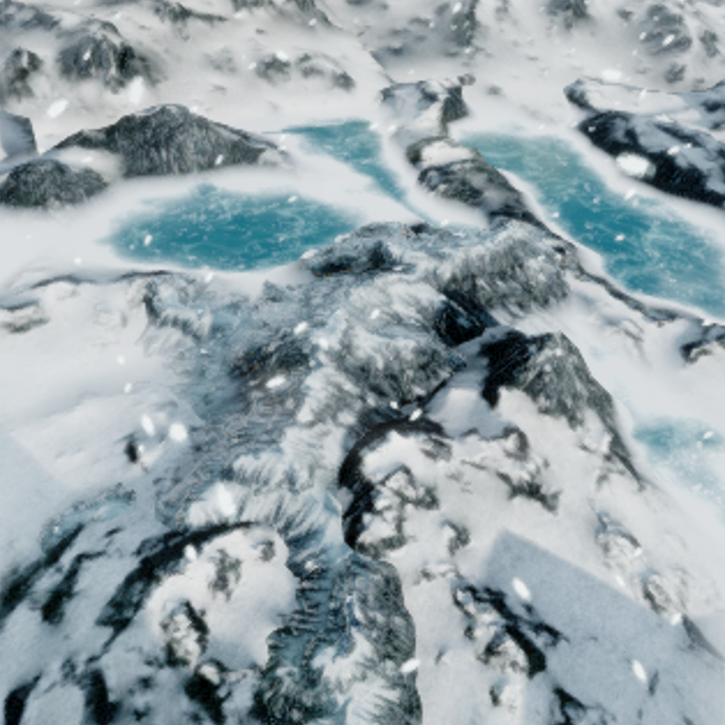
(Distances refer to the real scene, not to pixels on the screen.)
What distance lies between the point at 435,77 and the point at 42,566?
867 centimetres

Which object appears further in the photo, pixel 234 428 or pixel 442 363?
pixel 442 363

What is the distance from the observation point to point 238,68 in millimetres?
9601

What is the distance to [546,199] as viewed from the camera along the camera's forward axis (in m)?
8.34

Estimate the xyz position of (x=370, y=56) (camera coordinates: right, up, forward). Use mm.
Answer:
(125, 4717, 10865)

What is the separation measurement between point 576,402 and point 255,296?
9.33ft

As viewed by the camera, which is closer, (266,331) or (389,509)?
(389,509)

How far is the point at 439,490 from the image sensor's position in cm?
436

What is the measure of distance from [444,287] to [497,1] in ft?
26.2

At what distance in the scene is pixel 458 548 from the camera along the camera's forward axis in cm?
417

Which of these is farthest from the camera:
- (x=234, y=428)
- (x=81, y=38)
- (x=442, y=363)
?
(x=81, y=38)

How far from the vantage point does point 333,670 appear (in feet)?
11.7

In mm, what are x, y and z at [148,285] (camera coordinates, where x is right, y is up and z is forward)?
(-1712, 664, 6161)

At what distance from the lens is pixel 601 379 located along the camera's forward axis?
19.3 feet

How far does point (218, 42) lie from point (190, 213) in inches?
132

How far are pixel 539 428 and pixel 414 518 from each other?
3.65 ft

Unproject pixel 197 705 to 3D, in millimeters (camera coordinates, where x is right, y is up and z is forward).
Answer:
(-698, -1463, 3541)

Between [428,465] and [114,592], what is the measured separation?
1.74m

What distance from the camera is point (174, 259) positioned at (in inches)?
281

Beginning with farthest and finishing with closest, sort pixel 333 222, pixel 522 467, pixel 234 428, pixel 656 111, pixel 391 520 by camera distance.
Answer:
pixel 656 111, pixel 333 222, pixel 234 428, pixel 522 467, pixel 391 520

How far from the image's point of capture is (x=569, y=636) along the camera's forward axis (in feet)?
12.8

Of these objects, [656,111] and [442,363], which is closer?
[442,363]

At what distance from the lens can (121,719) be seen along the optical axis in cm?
354
